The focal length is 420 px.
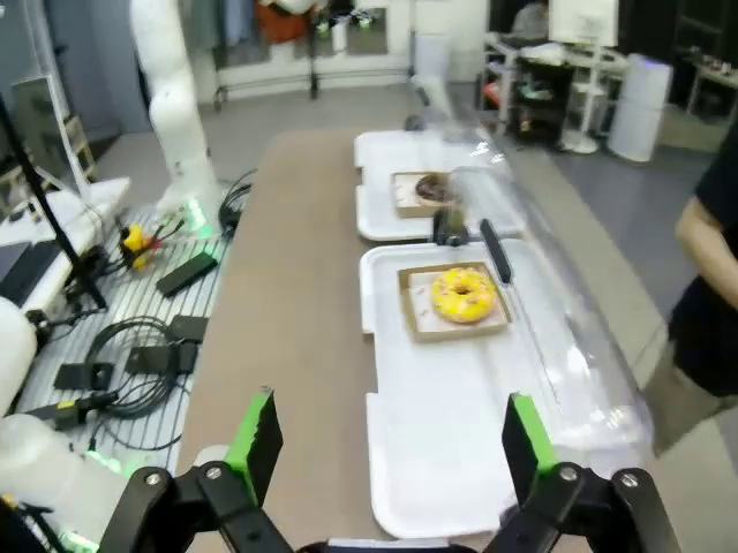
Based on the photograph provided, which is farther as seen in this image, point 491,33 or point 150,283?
point 491,33

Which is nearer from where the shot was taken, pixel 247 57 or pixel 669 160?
pixel 669 160

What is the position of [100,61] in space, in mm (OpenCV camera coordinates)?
(-2702, -2258, 3133)

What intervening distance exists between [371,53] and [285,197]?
3.60 metres

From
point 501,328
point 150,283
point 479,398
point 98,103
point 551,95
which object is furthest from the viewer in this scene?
point 98,103

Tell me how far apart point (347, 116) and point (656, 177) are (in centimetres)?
260.1

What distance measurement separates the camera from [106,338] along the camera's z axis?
2.475 ft

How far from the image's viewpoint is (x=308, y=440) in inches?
18.62

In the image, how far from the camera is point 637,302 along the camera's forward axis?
175.0 centimetres

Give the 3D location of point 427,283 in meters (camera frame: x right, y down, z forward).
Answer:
(0.087, -0.003, 0.629)

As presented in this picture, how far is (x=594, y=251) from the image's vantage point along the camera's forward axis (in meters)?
2.03

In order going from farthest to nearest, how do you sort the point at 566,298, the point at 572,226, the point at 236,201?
the point at 572,226
the point at 236,201
the point at 566,298

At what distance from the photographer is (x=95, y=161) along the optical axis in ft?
10.76

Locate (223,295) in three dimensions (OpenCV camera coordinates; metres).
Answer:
(-0.242, 0.016, 0.661)

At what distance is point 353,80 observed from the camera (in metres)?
3.93

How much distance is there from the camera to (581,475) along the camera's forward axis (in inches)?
3.39

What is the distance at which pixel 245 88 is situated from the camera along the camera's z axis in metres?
3.89

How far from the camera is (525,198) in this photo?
0.52 metres

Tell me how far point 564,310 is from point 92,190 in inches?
54.30

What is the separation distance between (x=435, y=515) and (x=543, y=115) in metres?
3.35

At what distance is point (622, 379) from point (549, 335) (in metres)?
0.08

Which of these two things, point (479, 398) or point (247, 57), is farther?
point (247, 57)

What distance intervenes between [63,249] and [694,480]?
6.426 ft
